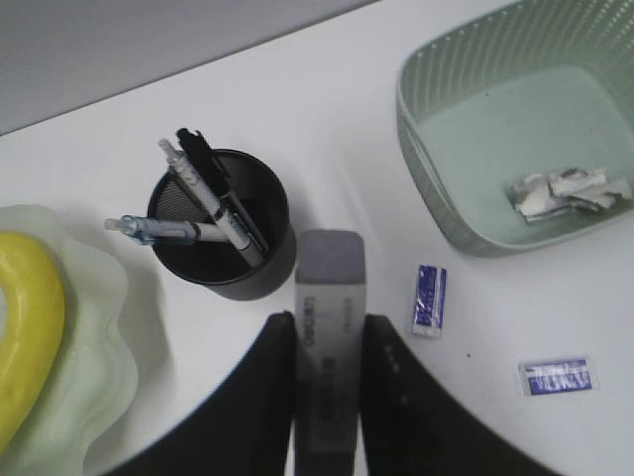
distant one of point (x=280, y=213), the grey rectangular eraser @ (x=327, y=338) = Point (x=280, y=213)
range to the crumpled white-grey waste paper @ (x=564, y=191) = 0.362m
the crumpled white-grey waste paper @ (x=564, y=191) distance from the grey rectangular eraser @ (x=327, y=338) = 0.317m
